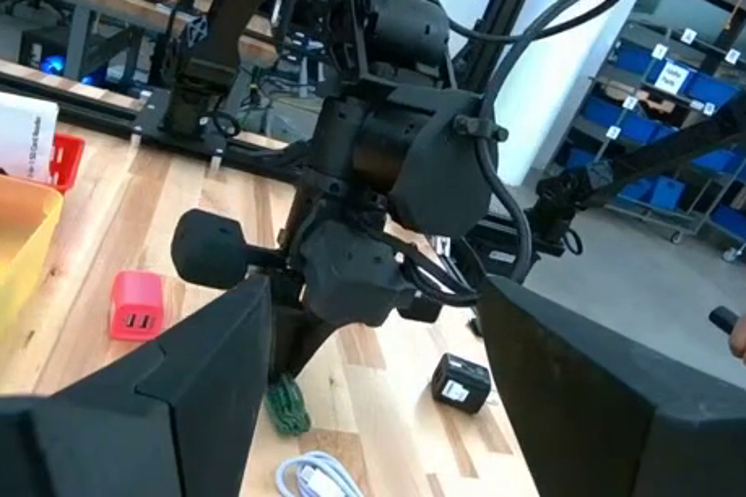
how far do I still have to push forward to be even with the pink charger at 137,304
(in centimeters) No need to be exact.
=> 22 cm
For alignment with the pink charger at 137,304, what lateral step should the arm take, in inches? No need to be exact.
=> left 6 in
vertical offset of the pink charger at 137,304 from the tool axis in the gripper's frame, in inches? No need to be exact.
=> down 5 in
